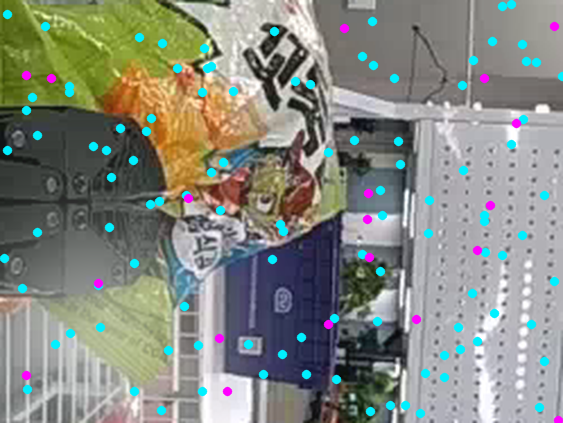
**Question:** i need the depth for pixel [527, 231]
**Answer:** 54.0cm

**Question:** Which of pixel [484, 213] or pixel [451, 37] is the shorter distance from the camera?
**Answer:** Pixel [484, 213]

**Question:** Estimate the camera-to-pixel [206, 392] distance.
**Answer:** 137.1cm

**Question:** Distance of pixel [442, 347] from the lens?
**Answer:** 56.6cm

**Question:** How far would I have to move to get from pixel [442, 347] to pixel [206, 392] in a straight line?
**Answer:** 95.5cm

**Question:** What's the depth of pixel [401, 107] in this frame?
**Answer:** 54.1cm

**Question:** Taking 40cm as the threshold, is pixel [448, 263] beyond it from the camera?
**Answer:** Yes

